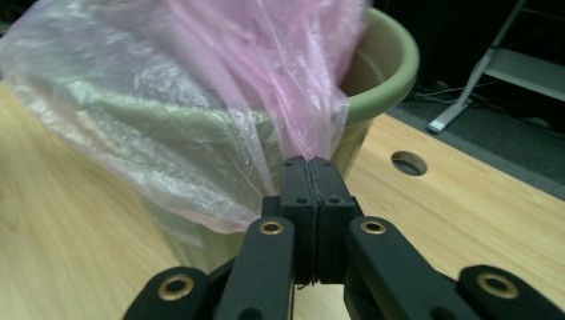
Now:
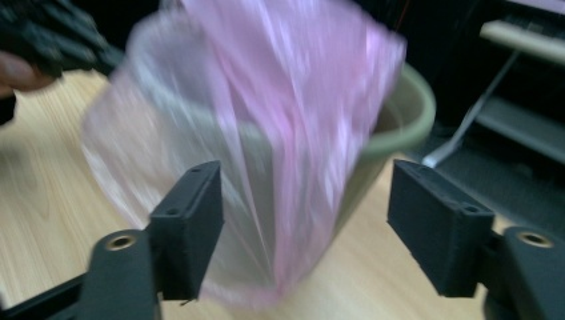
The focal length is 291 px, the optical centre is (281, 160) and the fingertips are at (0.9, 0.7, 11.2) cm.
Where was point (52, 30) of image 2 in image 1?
out of view
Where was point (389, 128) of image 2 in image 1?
[371, 87]
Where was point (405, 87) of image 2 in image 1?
[384, 37]
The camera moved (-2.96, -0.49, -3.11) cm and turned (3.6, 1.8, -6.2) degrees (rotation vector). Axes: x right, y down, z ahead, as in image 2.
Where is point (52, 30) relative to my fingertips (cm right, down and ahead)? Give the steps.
Match in image 1: out of view, so can't triangulate
Estimated depth ≈ 24.3 cm
Right of the camera ≈ -19.4 cm
Down from the camera ≈ -11.0 cm
From the fingertips = (right, down, depth) − fingertips = (-19.4, -11.0, 24.3) − (0.9, 0.7, 11.2) = (-20.3, -11.7, 13.1) cm
Between the fingers? no
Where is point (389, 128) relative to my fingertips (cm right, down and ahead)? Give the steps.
Match in image 1: (371, 87)
Lens distortion: small
Without the rotation = (371, 87) rotated by (-3.6, -1.8, 6.2) degrees = (366, 116)
Parallax in x = 366 − 389 = -23 px
Pixels from centre = 366 − 281 = 85 px
Depth = (focal length × move right − pixels from centre × move ahead) / parallax = (291 × (-2.96) − 85 × (-3.11)) / (-23) = (-861.36 − (-264.35)) / (-23) = -597.01 / (-23) = 26.0 cm
Right of the camera = (x − centre x) × depth / focal length = (389 − 281) × 26.0 / 291 = 9.6 cm
Down from the camera = (y − centre y) × depth / focal length = (128 − 160) × 26.0 / 291 = -2.9 cm
From the fingertips = (right, down, depth) − fingertips = (9.6, -2.9, 26.0) − (0.9, 0.7, 11.2) = (8.7, -3.6, 14.8) cm
Between the fingers? no
